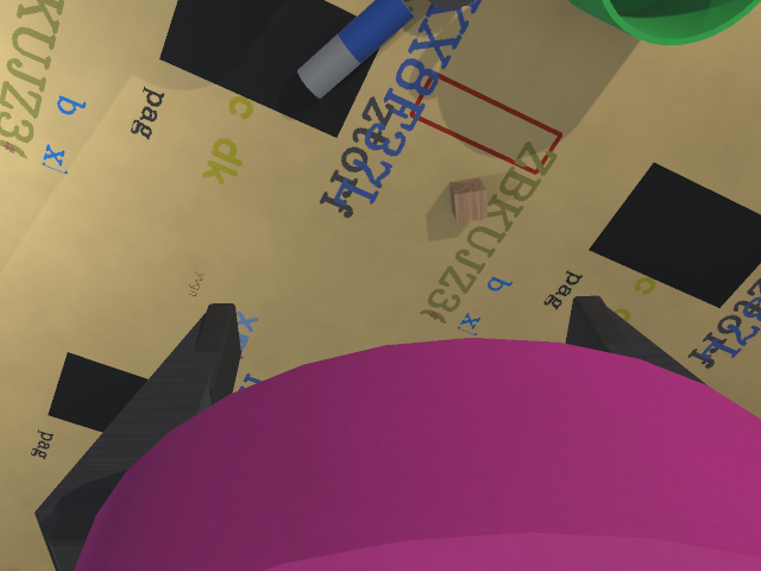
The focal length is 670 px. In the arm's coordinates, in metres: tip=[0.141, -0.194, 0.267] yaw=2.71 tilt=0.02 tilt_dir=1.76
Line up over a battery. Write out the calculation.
Battery: at (353, 44)
Going straight down, the gripper lands at: (356, 42)
Offset right in the picture ≈ -0.002 m
Offset up in the picture ≈ -0.001 m
Picture right, in the arm's axes = (cos(yaw), sin(yaw)) = (cos(2.71), sin(2.71)) = (-0.908, 0.418)
Picture up, in the arm's axes = (-sin(yaw), cos(yaw)) = (-0.418, -0.908)
Move = offset right × picture right + offset up × picture up = -0.002 × (-0.908, 0.418) + (-0.001) × (-0.418, -0.908) = (0.002, 0.000) m
Goal = tip + move = (0.141, -0.194) + (0.002, 0.000) = (0.143, -0.194) m
Length of the move = √(0.002² + 0.000²) = 0.002 m
Already lined up (within 0.02 m)? 0.002 < 0.02, so yes
